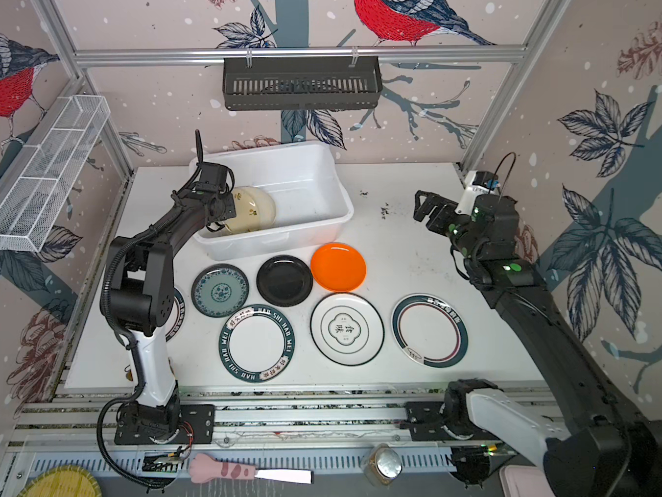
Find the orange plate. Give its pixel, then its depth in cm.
(337, 266), 97.8 cm
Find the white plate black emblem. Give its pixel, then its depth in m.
(346, 329), 0.875 m
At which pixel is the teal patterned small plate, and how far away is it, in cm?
(230, 299), 92.8 cm
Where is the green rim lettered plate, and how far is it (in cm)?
(257, 337), 86.0 cm
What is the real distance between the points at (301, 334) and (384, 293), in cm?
24.5
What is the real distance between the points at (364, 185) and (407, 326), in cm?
49.8
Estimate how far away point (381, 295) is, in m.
0.931
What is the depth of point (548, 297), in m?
0.512
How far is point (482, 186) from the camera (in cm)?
66.5
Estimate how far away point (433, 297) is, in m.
0.914
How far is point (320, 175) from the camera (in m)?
1.162
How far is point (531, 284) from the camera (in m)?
0.529
